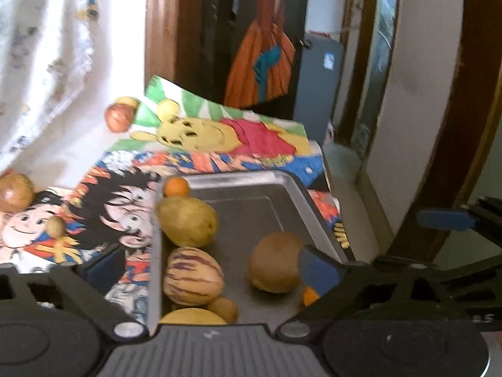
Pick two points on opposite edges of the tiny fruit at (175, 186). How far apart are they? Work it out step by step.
True size ~ 3.3 cm
Edge pixels: (164, 187), (188, 185)
Apparent size = sqrt((188 - 164)**2 + (187 - 185)**2) = 24 px
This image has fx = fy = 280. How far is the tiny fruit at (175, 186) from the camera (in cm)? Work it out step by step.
Depth = focal length * true size / apparent size = 280 * 3.3 / 24 = 38.5 cm
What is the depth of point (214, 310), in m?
0.217
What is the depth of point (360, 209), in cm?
148.7
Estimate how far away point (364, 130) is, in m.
2.086
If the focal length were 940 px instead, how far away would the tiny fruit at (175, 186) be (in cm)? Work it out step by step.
Depth = focal length * true size / apparent size = 940 * 3.3 / 24 = 129.2 cm
